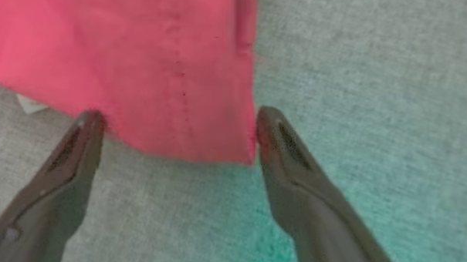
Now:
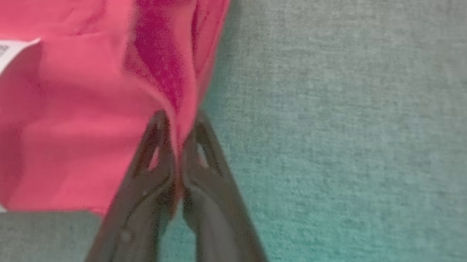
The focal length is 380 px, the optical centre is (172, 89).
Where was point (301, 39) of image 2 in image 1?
out of view
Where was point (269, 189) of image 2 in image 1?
out of view
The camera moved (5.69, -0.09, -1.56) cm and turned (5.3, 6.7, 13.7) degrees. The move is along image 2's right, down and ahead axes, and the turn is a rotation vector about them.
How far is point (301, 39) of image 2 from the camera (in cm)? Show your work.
In image 1: out of view, so can't triangulate
Depth ≈ 13.2 cm
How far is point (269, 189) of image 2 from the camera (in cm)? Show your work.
In image 1: out of view, so can't triangulate
Depth ≈ 11.5 cm
